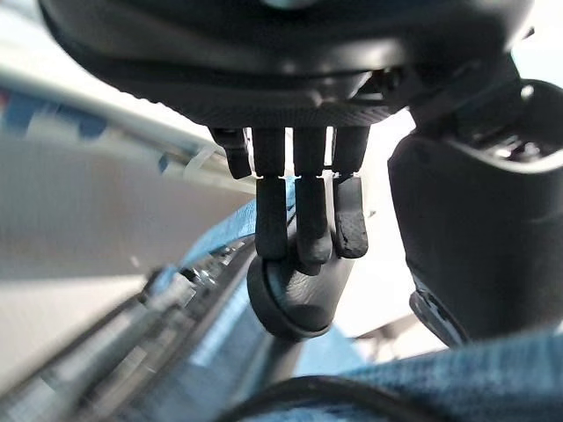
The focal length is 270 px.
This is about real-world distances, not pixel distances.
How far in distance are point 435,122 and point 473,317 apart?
0.222 feet

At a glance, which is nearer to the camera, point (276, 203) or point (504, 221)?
point (504, 221)

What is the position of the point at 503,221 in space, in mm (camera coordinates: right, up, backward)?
(53, 0, -67)

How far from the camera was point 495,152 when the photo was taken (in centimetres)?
6.4

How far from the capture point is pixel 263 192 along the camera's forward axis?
0.124 metres

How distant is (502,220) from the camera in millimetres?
67

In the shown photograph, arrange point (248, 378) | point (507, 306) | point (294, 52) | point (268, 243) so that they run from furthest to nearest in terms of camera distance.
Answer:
1. point (248, 378)
2. point (268, 243)
3. point (507, 306)
4. point (294, 52)

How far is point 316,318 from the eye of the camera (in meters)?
0.130

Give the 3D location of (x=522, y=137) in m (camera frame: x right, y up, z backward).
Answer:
(0.054, 0.020, -0.064)

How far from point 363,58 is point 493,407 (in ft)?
0.275

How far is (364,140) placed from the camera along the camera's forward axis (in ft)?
0.389

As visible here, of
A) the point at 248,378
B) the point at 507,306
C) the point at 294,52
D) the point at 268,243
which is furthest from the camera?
the point at 248,378

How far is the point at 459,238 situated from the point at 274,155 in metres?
0.078

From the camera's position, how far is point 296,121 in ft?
0.259

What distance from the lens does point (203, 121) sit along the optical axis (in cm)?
7.8

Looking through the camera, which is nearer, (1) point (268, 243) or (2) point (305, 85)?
(2) point (305, 85)

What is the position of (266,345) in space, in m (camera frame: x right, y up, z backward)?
(-0.018, -0.082, -0.175)

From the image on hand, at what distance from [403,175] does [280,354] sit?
0.454ft

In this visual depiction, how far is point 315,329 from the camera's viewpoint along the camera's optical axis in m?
0.131

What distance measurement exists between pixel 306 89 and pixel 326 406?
0.096 meters

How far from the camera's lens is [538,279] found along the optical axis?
0.238 ft

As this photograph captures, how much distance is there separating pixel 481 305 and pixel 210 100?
3.98 inches

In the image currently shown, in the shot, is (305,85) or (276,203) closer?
(305,85)
